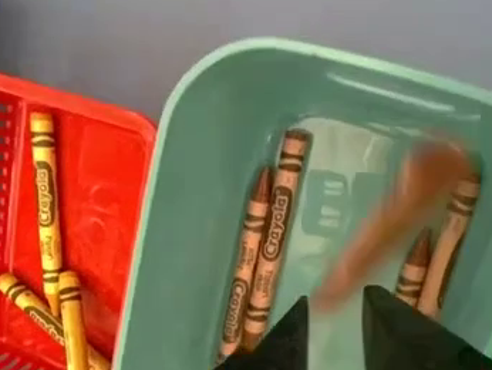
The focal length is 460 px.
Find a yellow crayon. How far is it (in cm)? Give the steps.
Location: (40, 118)
Edges: (40, 112), (56, 316)
Size in the image = sqrt((56 - 40)^2 + (316 - 112)^2) = 205 px
True size: about 9.1 cm
Depth = focal length * true size / size in the image = 460 * 9.1 / 205 = 20.4 cm
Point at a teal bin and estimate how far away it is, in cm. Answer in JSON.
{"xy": [268, 86], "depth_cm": 13.5}
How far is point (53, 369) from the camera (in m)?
0.222
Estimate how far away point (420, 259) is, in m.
0.159
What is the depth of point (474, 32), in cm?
14.7
